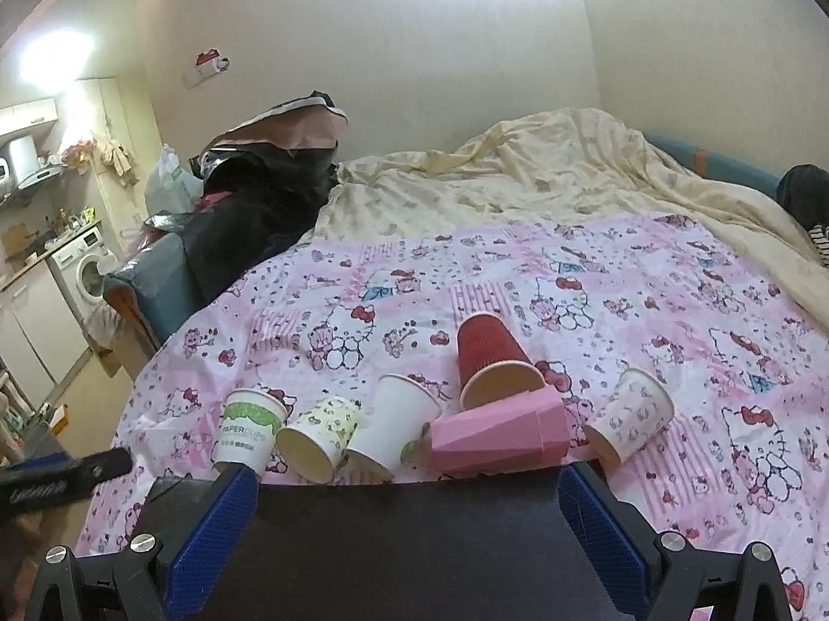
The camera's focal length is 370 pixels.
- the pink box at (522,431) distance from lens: 30.0 centimeters
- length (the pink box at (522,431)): 12.5 centimeters
